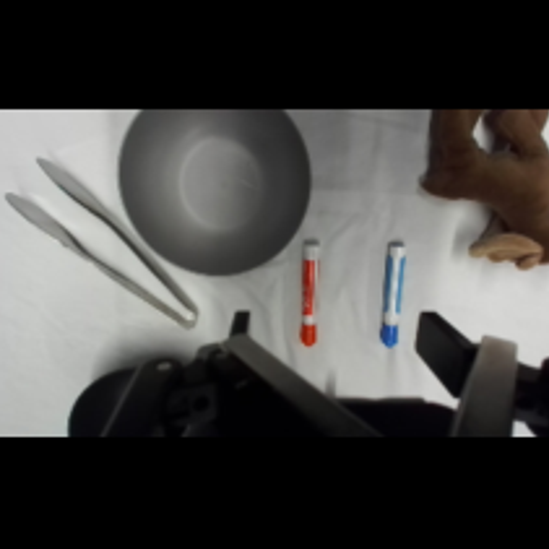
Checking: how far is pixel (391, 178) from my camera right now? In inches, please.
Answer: 14.0 inches
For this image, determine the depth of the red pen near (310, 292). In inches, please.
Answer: 14.4 inches
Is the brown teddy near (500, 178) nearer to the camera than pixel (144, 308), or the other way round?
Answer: The brown teddy near (500, 178)
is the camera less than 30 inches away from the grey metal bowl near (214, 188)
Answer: Yep
